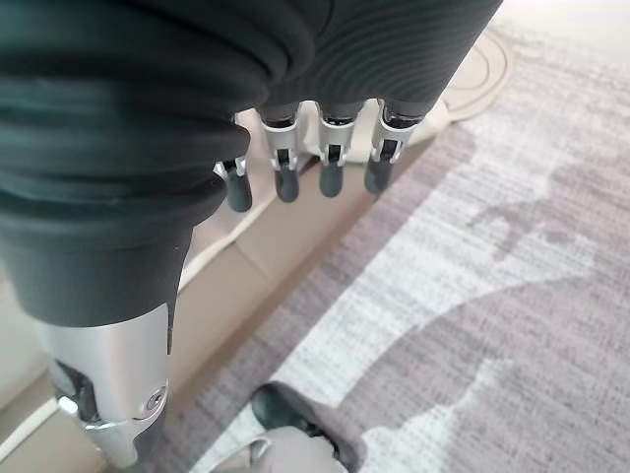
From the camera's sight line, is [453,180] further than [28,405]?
Yes

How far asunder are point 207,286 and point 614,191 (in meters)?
0.898

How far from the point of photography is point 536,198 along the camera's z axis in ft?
2.265

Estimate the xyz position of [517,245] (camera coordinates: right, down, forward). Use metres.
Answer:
(0.450, -0.012, 0.644)

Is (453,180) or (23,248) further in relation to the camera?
(453,180)

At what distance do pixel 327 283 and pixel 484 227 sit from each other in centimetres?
36.4

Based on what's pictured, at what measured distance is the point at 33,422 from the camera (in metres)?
0.287

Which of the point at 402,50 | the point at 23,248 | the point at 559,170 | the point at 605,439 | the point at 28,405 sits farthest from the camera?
the point at 559,170

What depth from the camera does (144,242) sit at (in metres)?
0.049

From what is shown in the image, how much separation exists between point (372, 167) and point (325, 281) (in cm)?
45.0

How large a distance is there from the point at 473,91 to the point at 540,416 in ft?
2.561

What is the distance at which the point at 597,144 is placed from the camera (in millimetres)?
743

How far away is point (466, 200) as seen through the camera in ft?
2.286

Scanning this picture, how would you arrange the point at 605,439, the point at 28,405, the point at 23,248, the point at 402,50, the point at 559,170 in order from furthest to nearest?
the point at 559,170 > the point at 605,439 > the point at 28,405 > the point at 402,50 > the point at 23,248

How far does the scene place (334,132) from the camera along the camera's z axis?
0.161 meters

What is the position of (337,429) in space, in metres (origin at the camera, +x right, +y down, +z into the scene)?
(0.061, 0.300, 0.522)

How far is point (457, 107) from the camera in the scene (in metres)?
0.814

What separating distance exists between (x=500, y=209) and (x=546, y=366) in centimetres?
32.7

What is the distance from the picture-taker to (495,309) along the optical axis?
23.21 inches

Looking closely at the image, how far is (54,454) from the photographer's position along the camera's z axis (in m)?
0.290

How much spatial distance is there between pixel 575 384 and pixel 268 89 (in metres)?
0.705

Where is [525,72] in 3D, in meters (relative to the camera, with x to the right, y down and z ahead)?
(0.621, -0.497, 0.852)

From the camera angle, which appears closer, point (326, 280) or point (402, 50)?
point (402, 50)
